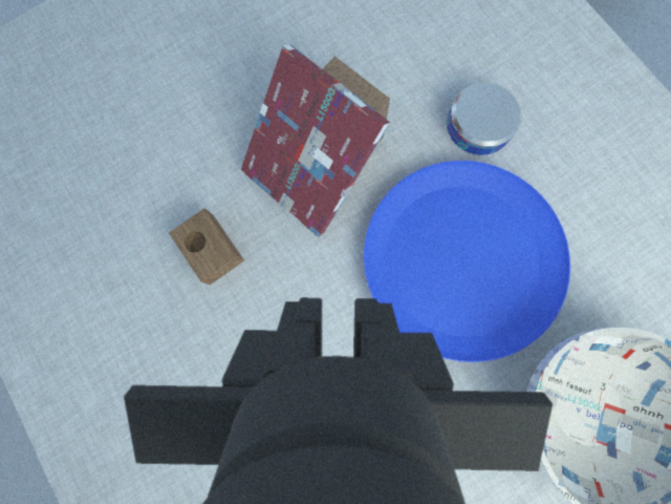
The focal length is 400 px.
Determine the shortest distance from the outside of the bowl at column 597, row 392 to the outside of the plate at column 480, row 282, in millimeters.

22

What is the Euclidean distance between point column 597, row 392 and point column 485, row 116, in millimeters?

344

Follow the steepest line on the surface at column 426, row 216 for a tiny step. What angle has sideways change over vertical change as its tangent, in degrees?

90

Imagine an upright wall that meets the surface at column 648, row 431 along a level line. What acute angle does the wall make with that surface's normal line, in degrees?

38

